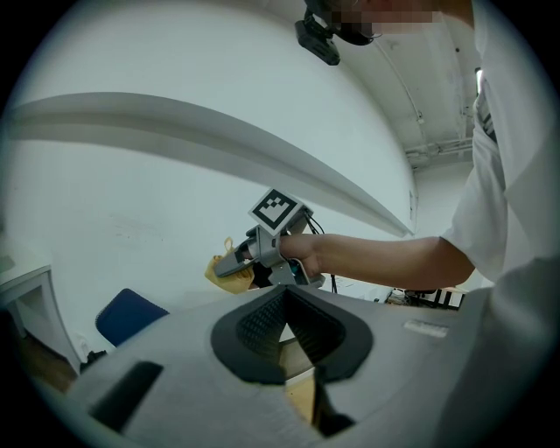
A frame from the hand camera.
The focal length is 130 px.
depth at point [367, 213] - 1124 millimetres.
depth at point [387, 266] - 165 millimetres.
depth at point [162, 211] - 403 millimetres.
depth at point [241, 131] - 445 millimetres.
depth at point [365, 115] - 929 millimetres.
depth at point [188, 152] - 438 millimetres.
